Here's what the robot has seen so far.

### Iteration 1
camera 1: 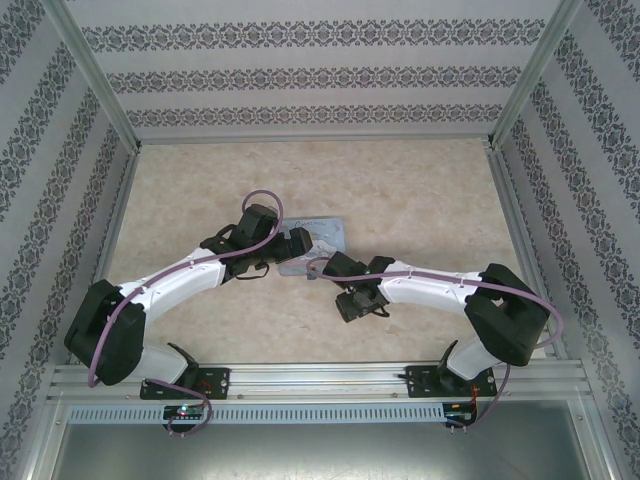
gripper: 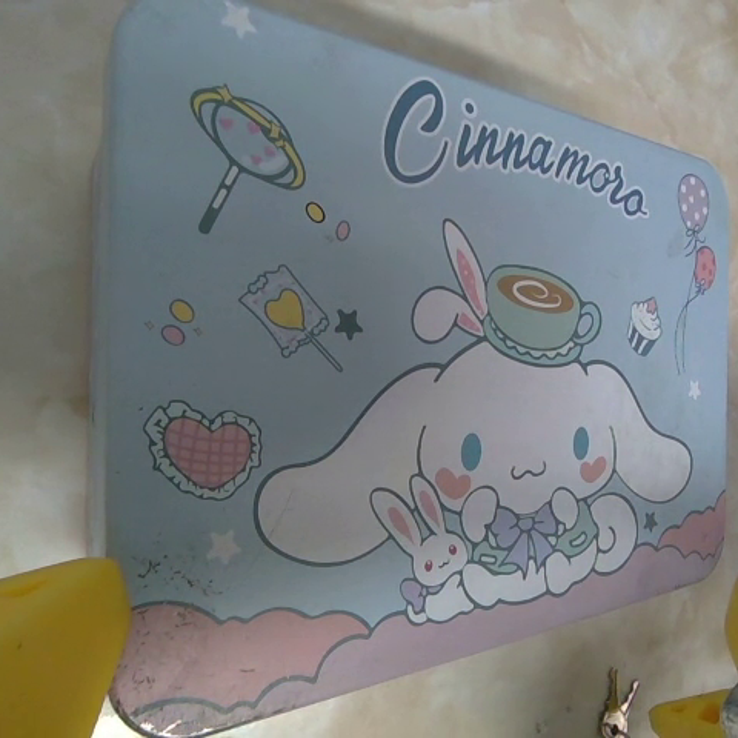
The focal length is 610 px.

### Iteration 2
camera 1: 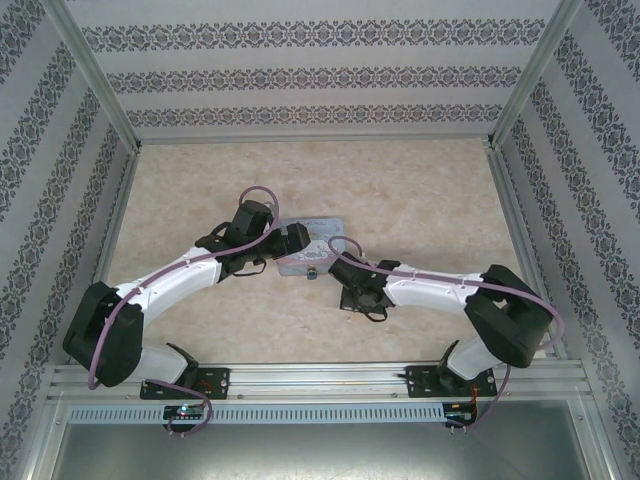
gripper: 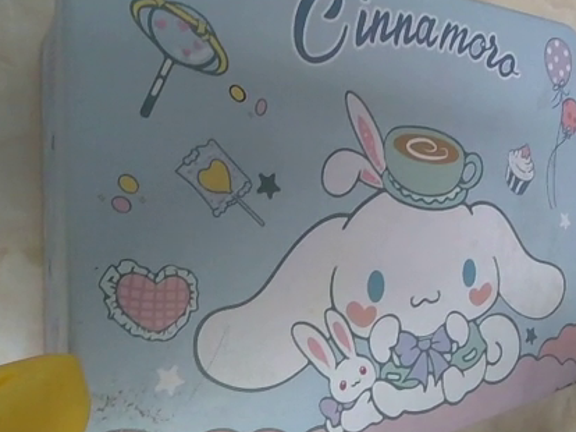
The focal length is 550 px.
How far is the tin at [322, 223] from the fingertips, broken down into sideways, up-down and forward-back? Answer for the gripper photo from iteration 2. 0.9cm to the left; 0.5cm up; 4.8cm forward
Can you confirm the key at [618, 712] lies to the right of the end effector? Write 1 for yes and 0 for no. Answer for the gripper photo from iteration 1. 1
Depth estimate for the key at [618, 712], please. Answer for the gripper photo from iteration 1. 27.4cm
